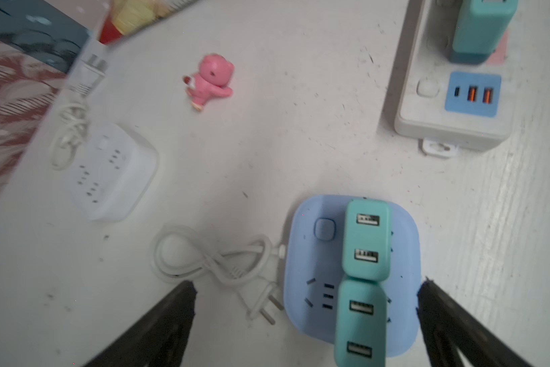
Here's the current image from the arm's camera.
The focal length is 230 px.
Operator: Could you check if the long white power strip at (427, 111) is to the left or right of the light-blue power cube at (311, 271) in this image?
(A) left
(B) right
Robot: (B)
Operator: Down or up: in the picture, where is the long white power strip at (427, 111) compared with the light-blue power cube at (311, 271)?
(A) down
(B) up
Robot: (B)
